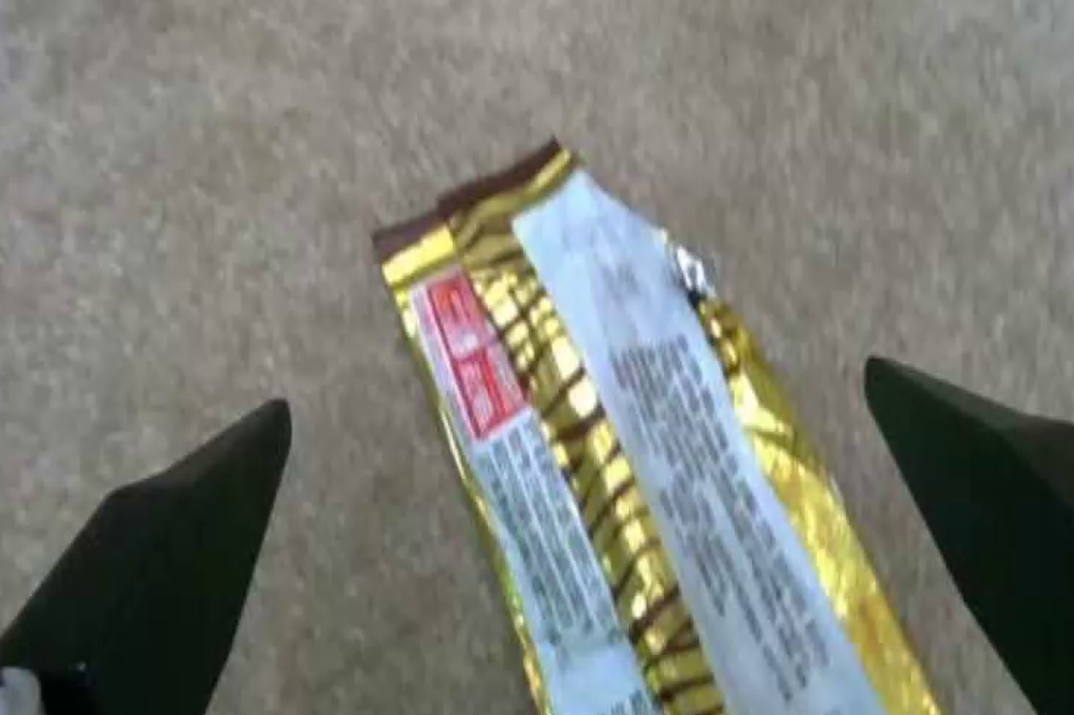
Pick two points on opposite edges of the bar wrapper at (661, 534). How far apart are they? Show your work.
Actual size ≈ 7.0 cm
Edge pixels: (509, 609), (818, 459)
Size in the image = √((818 − 509)² + (609 − 459)²) = 343 px
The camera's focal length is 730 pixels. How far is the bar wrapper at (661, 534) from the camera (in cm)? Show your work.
Depth = focal length × actual size ÷ size in the image = 730 × 7.0 ÷ 343 = 14.9 cm
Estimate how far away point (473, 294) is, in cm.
16.6
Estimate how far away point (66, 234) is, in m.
0.173
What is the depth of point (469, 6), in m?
0.203
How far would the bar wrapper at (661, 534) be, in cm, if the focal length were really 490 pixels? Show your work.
Depth = focal length × actual size ÷ size in the image = 490 × 7.0 ÷ 343 = 10.0 cm
